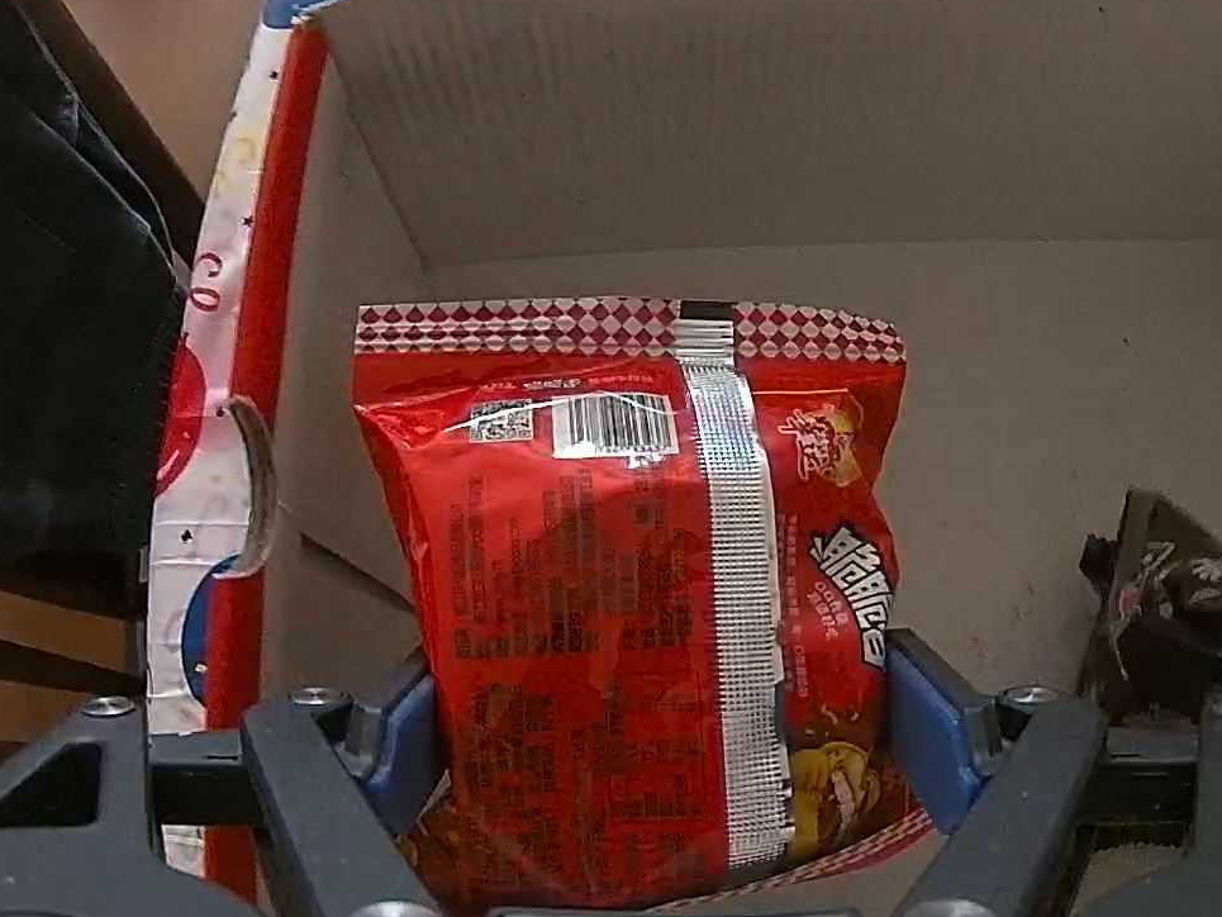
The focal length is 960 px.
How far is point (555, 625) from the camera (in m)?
0.131
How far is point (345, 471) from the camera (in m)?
0.187
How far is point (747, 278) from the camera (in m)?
0.265
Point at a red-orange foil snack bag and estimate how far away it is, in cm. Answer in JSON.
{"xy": [652, 551], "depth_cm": 13.6}
